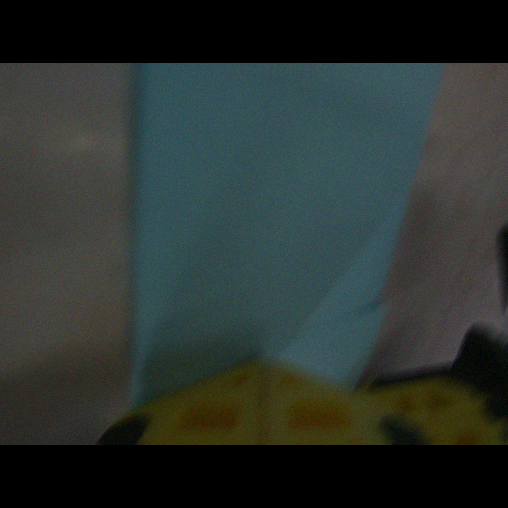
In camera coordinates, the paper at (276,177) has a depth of 7.8cm.
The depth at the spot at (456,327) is 27.5cm.
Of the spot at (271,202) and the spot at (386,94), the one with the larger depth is the spot at (386,94).
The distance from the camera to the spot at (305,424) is 7.3cm.
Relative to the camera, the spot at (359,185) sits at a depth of 10.5cm.
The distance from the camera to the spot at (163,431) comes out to 6.1cm.
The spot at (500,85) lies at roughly 18.3cm from the camera.
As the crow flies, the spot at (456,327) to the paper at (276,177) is 25.7cm.
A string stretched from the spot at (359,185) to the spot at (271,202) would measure 3.8cm.
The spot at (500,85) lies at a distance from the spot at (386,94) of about 12.8cm.
